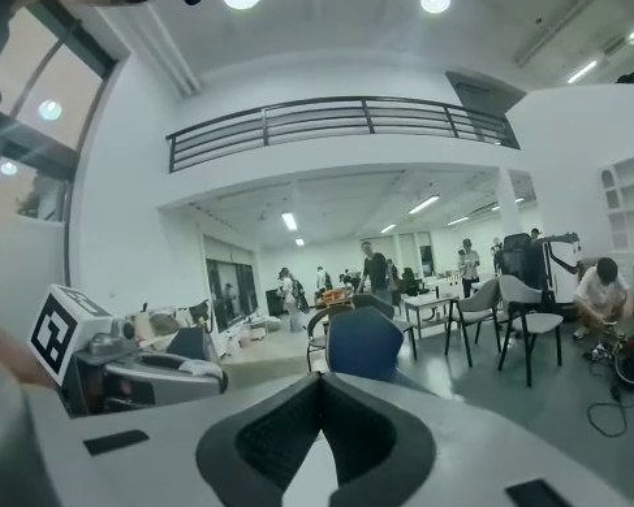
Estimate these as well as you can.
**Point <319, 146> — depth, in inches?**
108.6 in

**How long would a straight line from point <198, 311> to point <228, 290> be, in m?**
3.180 m

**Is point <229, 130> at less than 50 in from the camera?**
no

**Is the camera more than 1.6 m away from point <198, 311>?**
yes

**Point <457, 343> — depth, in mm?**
2109 mm

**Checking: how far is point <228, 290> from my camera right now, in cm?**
528.3 cm

